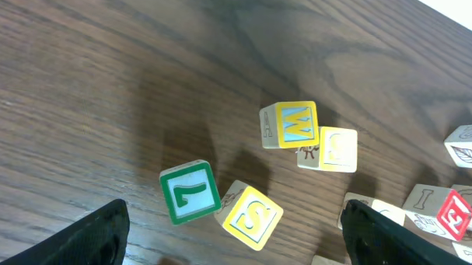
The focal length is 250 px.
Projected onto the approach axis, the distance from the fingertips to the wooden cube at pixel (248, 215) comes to 4.3 centimeters.
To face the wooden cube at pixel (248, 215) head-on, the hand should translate 1.0 centimeters right and 4.4 centimeters down.
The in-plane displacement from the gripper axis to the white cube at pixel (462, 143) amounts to 20.5 centimeters right and 4.0 centimeters down.
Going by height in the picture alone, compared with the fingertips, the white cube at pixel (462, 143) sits higher.
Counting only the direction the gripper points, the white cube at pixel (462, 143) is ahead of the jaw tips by 12.3 centimeters.
